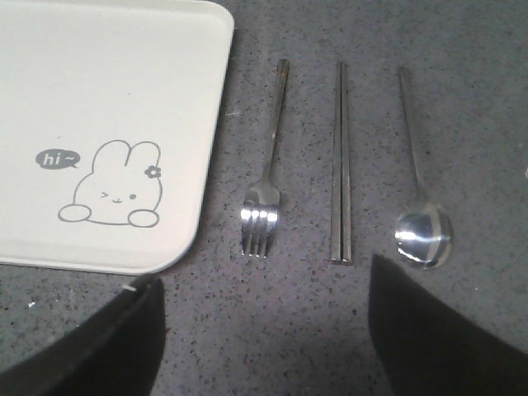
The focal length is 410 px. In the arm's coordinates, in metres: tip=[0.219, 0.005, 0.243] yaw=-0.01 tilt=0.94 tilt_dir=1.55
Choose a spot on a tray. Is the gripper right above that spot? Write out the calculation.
Tray: at (110, 82)
Spot straight below the gripper: (269, 378)
Error right in the image ≈ -0.128 m
Error up in the image ≈ 0.225 m
Image right, in the arm's axes = (cos(yaw), sin(yaw)) = (cos(-0.01), sin(-0.01)) = (1.000, -0.010)
Image up, in the arm's axes = (-sin(yaw), cos(yaw)) = (0.010, 1.000)
Move = error right · image right + error up · image up = -0.128 · (1.000, -0.010) + 0.225 · (0.010, 1.000) = (-0.126, 0.226) m
New position = tip + move = (0.219, 0.005) + (-0.126, 0.226) = (0.093, 0.231) m
Length of the move = √((-0.126)² + 0.226²) = 0.259 m
Lined up (within 0.02 m)? 0.259 ≥ 0.02, so no
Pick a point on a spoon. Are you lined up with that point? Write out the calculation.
Spoon: at (424, 230)
Spot straight below the gripper: (269, 378)
Error right in the image ≈ 0.106 m
Error up in the image ≈ 0.090 m
Image right, in the arm's axes = (cos(yaw), sin(yaw)) = (cos(-0.01), sin(-0.01)) = (1.000, -0.010)
Image up, in the arm's axes = (-sin(yaw), cos(yaw)) = (0.010, 1.000)
Move = error right · image right + error up · image up = 0.106 · (1.000, -0.010) + 0.090 · (0.010, 1.000) = (0.107, 0.089) m
New position = tip + move = (0.219, 0.005) + (0.107, 0.089) = (0.326, 0.094) m
Length of the move = √(0.107² + 0.089²) = 0.139 m
Lined up (within 0.02 m)? 0.139 ≥ 0.02, so no
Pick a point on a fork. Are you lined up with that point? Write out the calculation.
Fork: at (259, 214)
Spot straight below the gripper: (269, 378)
Error right in the image ≈ -0.005 m
Error up in the image ≈ 0.102 m
Image right, in the arm's axes = (cos(yaw), sin(yaw)) = (cos(-0.01), sin(-0.01)) = (1.000, -0.010)
Image up, in the arm's axes = (-sin(yaw), cos(yaw)) = (0.010, 1.000)
Move = error right · image right + error up · image up = -0.005 · (1.000, -0.010) + 0.102 · (0.010, 1.000) = (-0.004, 0.102) m
New position = tip + move = (0.219, 0.005) + (-0.004, 0.102) = (0.215, 0.107) m
Length of the move = √((-0.004)² + 0.102²) = 0.102 m
Lined up (within 0.02 m)? 0.102 ≥ 0.02, so no
